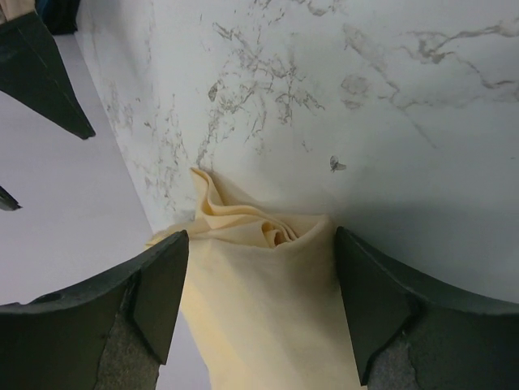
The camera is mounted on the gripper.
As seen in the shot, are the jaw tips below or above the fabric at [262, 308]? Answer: above
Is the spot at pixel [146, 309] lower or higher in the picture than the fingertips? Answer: lower
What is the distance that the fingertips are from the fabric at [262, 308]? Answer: ~44 millimeters
